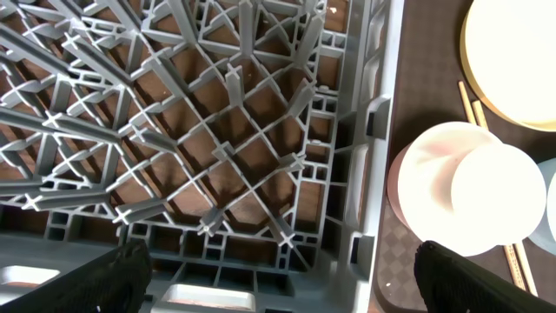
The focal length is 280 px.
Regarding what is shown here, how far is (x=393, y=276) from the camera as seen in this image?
0.289 metres

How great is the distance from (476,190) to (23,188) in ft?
1.172

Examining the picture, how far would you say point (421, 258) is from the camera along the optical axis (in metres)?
0.091

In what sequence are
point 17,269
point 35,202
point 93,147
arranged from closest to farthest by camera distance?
point 35,202, point 17,269, point 93,147

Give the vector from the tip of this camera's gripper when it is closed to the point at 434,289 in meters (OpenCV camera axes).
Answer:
(0.047, 0.006, -0.012)

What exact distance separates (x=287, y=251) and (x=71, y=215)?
0.195 meters

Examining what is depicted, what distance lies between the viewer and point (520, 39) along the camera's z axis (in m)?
0.319

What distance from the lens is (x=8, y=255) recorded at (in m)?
0.206

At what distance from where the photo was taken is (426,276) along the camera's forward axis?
88 millimetres

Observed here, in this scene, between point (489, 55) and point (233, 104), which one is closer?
point (233, 104)

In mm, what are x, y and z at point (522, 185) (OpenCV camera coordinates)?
(183, 22, 211)

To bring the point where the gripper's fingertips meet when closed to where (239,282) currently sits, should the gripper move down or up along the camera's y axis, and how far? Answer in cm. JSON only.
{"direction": "down", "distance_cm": 7.8}

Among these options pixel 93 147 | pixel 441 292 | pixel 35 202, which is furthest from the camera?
pixel 93 147

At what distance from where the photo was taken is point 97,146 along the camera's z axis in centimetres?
25.6

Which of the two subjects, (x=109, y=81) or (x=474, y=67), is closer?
(x=109, y=81)

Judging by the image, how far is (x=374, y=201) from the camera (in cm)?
18.8

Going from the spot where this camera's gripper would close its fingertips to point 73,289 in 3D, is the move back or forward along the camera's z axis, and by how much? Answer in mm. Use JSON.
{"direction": "back", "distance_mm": 30}

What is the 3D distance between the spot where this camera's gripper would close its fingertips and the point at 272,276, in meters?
0.182

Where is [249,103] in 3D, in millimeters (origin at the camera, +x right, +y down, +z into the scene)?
(-30, -53, 279)

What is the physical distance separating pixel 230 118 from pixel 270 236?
4.76 inches

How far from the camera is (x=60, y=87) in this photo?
0.254m

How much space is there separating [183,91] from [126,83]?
2.16 inches

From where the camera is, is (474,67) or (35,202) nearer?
(35,202)

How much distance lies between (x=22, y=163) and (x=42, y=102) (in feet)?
0.192

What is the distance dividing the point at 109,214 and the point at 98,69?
124 millimetres

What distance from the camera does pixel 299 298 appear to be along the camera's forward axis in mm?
219

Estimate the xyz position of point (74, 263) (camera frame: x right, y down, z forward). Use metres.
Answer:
(-0.153, 0.079, 0.207)
